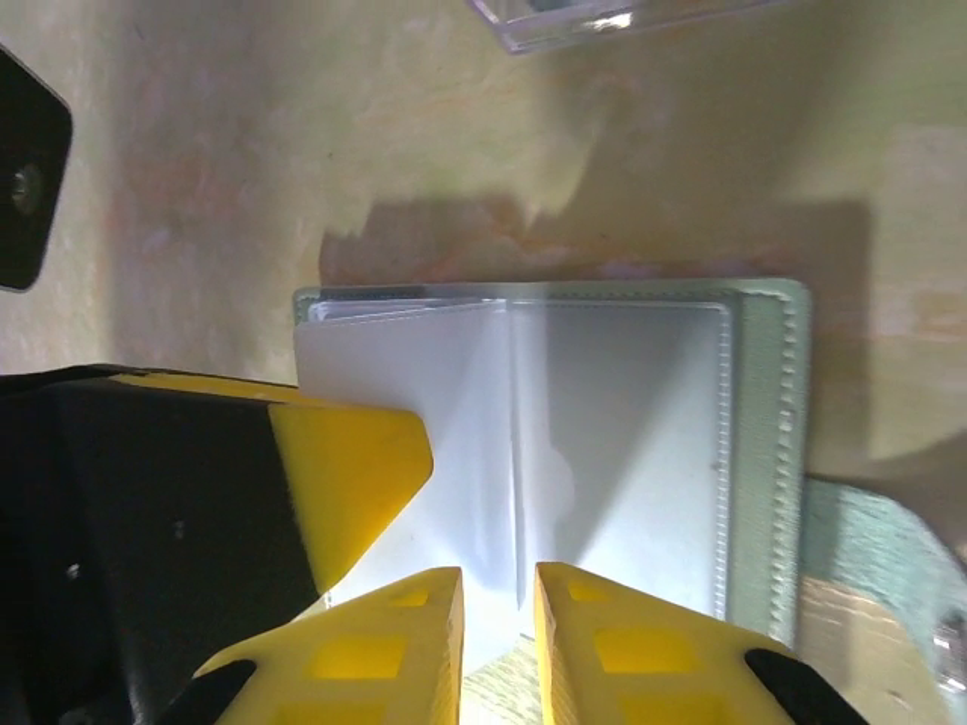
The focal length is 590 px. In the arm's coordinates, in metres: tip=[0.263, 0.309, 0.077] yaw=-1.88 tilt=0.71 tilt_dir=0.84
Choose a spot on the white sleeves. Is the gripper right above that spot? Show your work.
White sleeves: at (605, 437)
Where the gripper would land: (645, 487)
Gap right in the image ≈ -0.010 m
Gap up in the image ≈ 0.011 m
Image right, in the arm's axes = (cos(yaw), sin(yaw)) = (cos(-1.88), sin(-1.88)) = (-0.304, -0.953)
Image up, in the arm's axes = (-sin(yaw), cos(yaw)) = (0.953, -0.304)
Move = gap right * image right + gap up * image up = -0.010 * (-0.304, -0.953) + 0.011 * (0.953, -0.304) = (0.014, 0.006) m
New position = tip + move = (0.263, 0.309) + (0.014, 0.006) = (0.277, 0.315) m
Distance to move = sqrt(0.014^2 + 0.006^2) = 0.015 m
Lined up (within 0.02 m)? 0.015 < 0.02, so yes
